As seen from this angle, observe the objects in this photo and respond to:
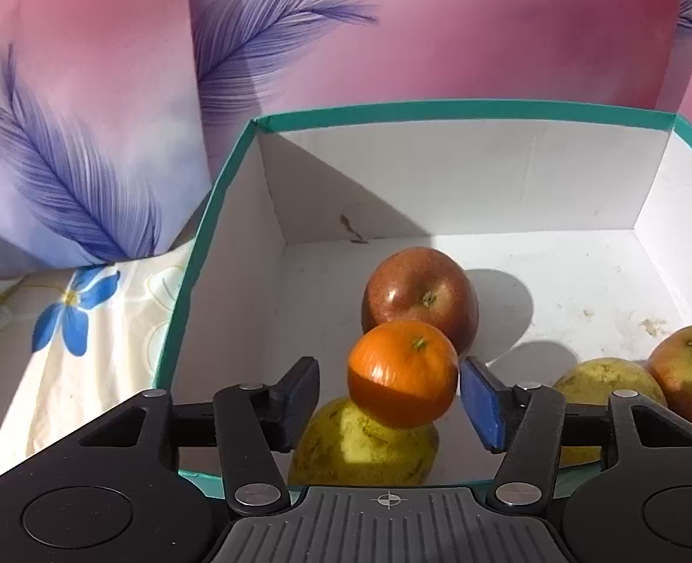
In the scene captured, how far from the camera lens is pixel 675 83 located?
314 millimetres

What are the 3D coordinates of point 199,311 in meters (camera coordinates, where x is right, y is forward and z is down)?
(-0.060, 0.176, 0.012)

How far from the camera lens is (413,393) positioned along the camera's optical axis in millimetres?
131

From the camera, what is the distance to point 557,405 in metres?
0.086

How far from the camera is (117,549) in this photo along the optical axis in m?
0.048

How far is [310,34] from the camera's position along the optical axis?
265 millimetres

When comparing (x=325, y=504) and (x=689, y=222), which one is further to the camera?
(x=689, y=222)

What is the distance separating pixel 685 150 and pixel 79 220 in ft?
1.460

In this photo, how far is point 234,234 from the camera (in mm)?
223

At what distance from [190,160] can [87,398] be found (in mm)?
182

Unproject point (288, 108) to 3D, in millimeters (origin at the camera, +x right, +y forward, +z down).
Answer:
(-43, 300, -123)

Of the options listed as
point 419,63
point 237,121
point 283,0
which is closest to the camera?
point 283,0

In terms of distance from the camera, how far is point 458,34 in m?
0.257

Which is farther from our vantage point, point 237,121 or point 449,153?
point 237,121

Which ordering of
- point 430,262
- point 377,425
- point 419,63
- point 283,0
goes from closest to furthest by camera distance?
1. point 377,425
2. point 430,262
3. point 283,0
4. point 419,63

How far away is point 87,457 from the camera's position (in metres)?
0.067

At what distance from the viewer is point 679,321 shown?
0.785ft

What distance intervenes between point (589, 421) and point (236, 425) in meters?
0.075

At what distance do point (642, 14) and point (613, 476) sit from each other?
1.153ft

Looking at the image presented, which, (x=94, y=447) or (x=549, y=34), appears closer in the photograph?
(x=94, y=447)

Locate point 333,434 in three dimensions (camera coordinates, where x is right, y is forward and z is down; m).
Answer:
(-0.006, 0.172, 0.062)

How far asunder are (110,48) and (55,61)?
46mm

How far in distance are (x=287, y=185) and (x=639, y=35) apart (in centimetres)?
30.1
